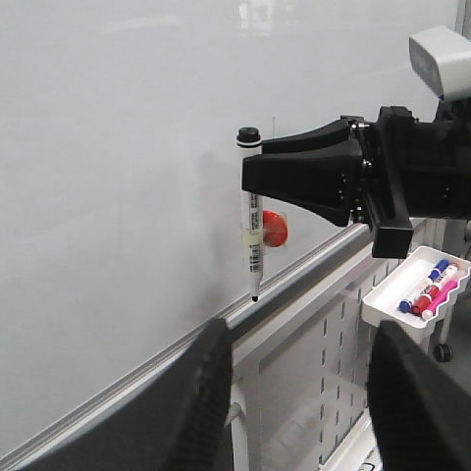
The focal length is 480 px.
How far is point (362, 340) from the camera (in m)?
0.661
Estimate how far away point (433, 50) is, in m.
0.254
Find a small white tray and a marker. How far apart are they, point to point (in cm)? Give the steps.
Small white tray: pixel (380, 304), depth ≈ 62.4 cm
Marker: pixel (249, 141), depth ≈ 29.1 cm
Gap across the image ≈ 20.6 cm
Depth gap = 62.4 - 29.1 = 33.3 cm
Distance = √(gap across the image² + depth gap²) = √(20.6² + 33.3²) = 39.2 cm
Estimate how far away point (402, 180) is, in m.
0.287
